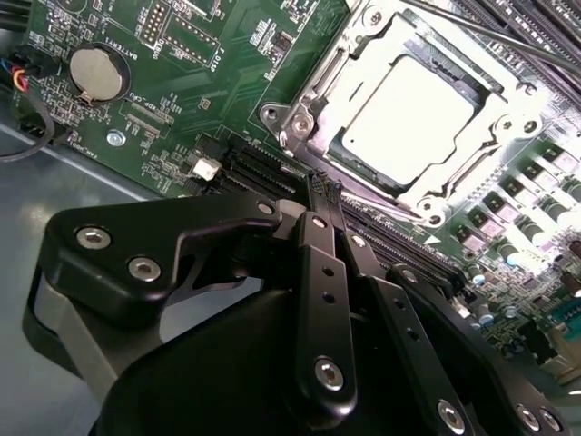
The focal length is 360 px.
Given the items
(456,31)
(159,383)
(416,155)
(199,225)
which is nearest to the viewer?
(159,383)

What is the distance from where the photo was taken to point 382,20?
0.126 metres

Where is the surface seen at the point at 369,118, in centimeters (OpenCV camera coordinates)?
(3.2, -3.9, 14.3)

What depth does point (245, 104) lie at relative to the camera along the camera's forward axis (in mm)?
149

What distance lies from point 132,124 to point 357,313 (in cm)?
12.3

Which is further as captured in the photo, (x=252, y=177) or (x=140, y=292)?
(x=252, y=177)

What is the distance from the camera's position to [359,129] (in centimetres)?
14.5

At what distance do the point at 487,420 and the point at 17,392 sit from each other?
308mm

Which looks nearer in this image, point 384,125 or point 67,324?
point 67,324

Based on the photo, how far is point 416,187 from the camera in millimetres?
159

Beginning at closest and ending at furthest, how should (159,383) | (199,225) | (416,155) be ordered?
(159,383)
(199,225)
(416,155)

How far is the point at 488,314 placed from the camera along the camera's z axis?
19.9 cm

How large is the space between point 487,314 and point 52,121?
232 millimetres

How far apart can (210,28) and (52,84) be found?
0.071 m

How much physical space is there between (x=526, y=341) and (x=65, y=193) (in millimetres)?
255

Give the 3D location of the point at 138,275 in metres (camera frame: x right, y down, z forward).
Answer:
(-0.030, 0.012, 0.070)

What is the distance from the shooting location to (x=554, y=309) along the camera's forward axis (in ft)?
0.676

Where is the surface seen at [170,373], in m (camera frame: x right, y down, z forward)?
(-0.020, 0.027, 0.060)

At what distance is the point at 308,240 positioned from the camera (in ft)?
0.359

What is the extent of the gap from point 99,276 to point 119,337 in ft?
0.041

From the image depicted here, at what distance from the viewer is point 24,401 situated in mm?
258

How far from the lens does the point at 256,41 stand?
0.137m

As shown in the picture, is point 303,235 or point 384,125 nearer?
point 303,235
